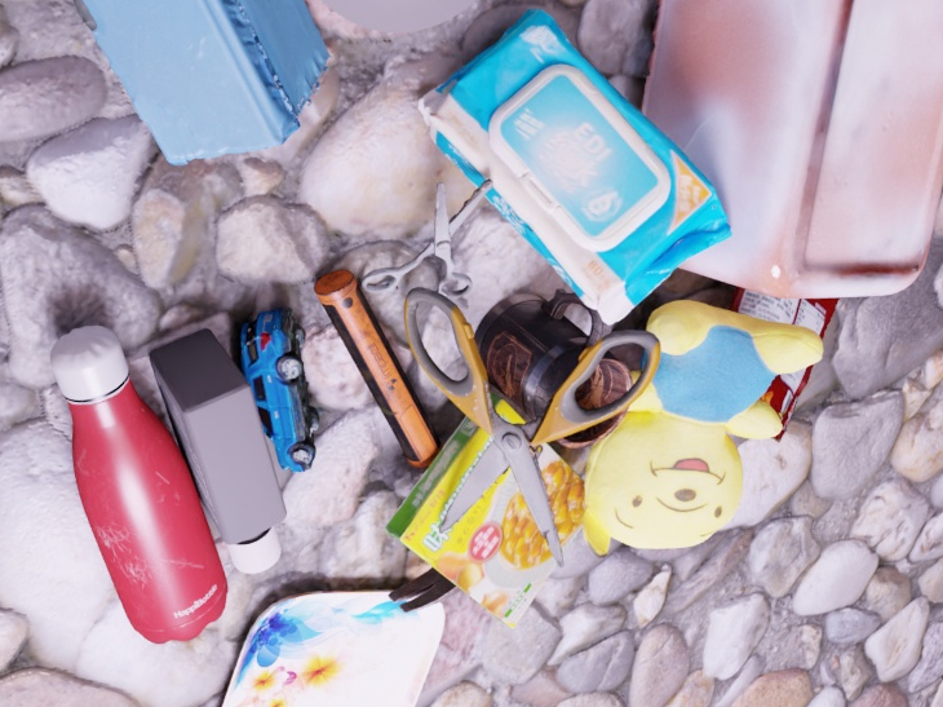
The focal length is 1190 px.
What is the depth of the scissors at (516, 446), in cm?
83.6
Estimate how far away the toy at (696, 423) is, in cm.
93.4
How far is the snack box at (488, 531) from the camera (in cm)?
94.0
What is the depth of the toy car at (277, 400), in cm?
82.7
